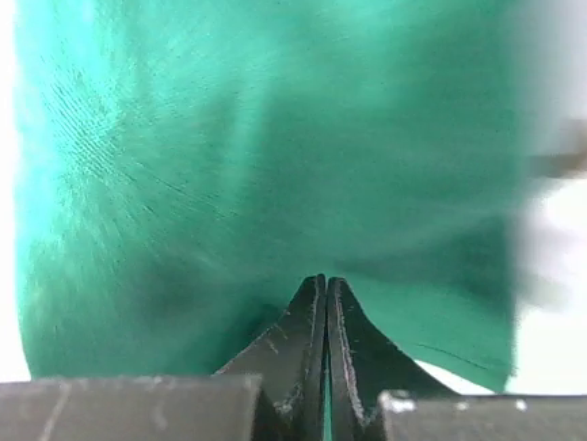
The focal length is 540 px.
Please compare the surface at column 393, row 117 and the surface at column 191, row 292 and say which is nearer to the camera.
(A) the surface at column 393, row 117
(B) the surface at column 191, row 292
(A)

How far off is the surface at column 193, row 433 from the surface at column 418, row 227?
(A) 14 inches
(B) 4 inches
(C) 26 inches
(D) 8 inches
(B)

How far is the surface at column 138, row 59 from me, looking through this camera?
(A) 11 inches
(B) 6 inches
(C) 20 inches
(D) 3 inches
(B)

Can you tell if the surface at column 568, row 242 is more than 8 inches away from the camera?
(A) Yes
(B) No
(B)

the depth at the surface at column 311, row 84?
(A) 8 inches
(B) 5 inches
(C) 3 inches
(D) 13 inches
(B)

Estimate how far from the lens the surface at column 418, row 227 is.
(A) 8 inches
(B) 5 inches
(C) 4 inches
(B)

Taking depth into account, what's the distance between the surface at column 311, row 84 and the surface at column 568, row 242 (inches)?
3 inches

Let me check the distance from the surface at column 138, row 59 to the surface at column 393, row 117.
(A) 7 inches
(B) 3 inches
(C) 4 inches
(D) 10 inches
(B)

